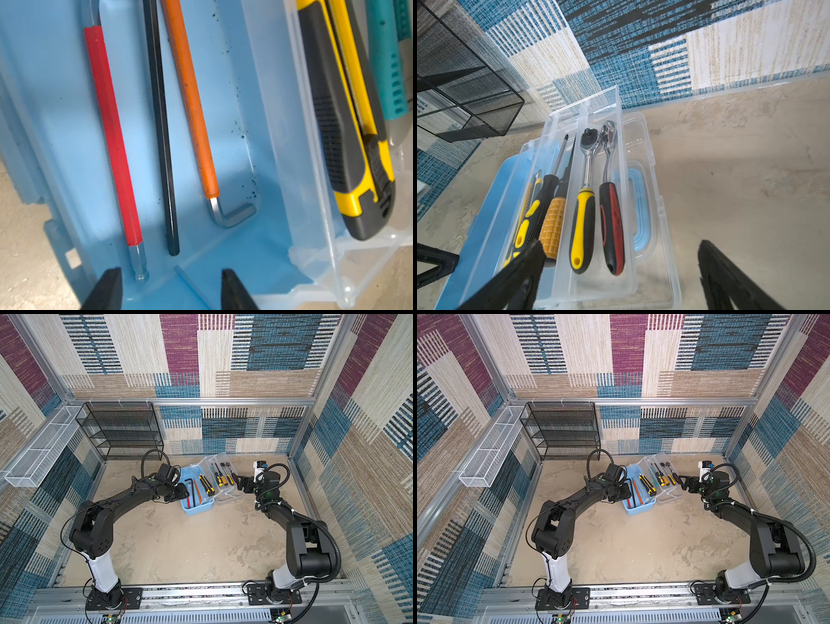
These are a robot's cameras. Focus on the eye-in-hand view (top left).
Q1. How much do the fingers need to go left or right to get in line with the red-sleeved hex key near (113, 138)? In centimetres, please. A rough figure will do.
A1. 3 to the left

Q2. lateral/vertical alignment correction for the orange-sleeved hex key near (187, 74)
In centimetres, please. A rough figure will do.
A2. 1 to the right and 4 up

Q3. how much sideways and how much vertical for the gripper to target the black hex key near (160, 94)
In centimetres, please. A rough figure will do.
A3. 0 to the left and 3 up

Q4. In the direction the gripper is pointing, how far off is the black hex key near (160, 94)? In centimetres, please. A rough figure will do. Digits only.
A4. 10

